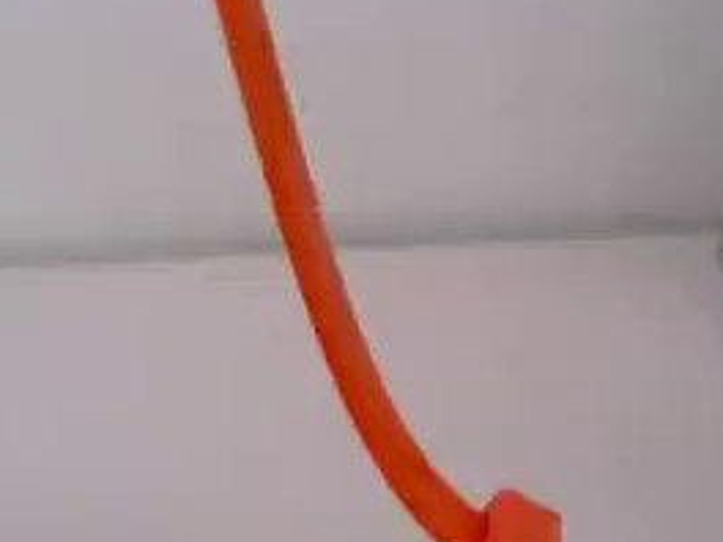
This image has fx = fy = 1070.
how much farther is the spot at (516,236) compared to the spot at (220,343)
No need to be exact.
15cm
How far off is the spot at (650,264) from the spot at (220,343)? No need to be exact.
35cm
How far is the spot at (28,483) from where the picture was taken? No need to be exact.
64cm
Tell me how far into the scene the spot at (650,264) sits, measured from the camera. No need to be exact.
86cm
